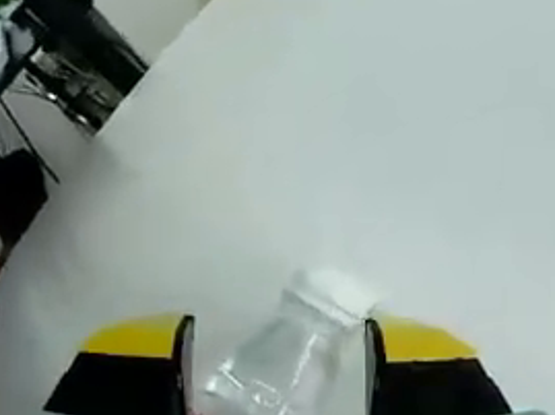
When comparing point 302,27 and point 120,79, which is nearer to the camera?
point 302,27

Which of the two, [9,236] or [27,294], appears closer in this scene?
[27,294]

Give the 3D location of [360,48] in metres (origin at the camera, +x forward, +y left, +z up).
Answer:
(0.283, -0.058, 0.109)

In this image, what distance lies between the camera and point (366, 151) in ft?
0.775

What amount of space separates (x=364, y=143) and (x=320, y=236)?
0.059 metres

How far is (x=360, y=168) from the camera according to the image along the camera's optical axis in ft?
0.764

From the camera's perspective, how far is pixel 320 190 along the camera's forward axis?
23.9 centimetres

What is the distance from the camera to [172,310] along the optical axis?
0.825ft

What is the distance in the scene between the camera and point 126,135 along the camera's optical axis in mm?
397

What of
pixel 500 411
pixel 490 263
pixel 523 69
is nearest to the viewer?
pixel 500 411

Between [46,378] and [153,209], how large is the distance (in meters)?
0.160

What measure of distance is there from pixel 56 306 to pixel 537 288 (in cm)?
32.9

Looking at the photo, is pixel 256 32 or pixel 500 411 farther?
pixel 256 32

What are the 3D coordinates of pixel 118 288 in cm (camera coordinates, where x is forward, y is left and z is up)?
(28.8, 11.0, -5.9)

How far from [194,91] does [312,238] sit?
204 mm

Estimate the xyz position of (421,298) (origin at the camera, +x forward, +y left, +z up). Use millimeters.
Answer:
(179, -62, -41)

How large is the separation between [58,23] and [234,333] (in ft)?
1.189

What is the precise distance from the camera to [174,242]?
0.281 meters

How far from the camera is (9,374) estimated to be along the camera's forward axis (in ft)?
1.005

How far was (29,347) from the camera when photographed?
1.016 feet

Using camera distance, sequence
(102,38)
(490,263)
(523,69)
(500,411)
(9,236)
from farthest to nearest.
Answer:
(9,236)
(102,38)
(523,69)
(490,263)
(500,411)

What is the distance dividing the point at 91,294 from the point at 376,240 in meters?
0.213

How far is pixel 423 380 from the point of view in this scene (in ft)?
0.279
